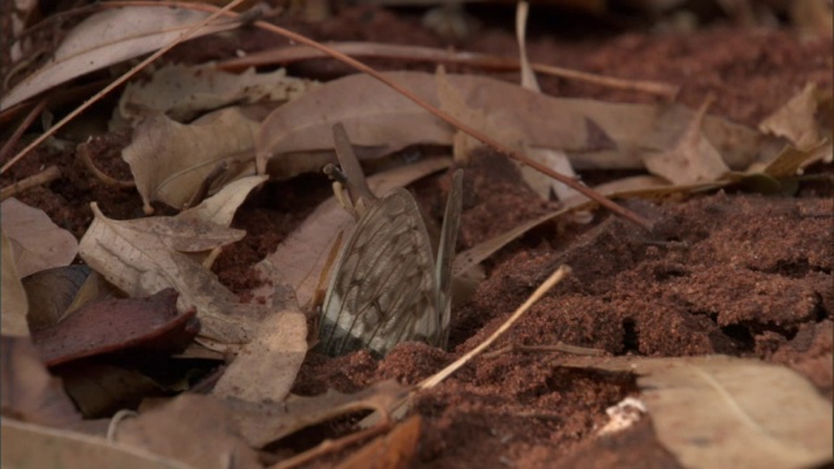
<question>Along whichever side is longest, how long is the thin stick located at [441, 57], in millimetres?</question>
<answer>Maybe 101 mm.</answer>
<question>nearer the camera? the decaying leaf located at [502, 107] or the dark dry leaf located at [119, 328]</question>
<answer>The dark dry leaf, I think.</answer>
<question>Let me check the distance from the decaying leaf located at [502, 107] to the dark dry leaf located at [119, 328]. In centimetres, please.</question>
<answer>roughly 12 cm</answer>
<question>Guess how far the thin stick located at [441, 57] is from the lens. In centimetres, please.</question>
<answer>Roughly 37 cm.</answer>
